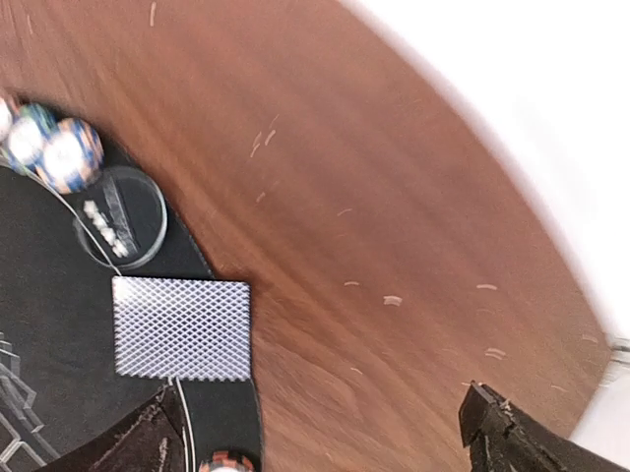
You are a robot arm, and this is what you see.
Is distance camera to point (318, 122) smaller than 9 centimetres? no
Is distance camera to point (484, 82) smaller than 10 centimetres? no
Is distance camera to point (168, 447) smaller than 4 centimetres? no
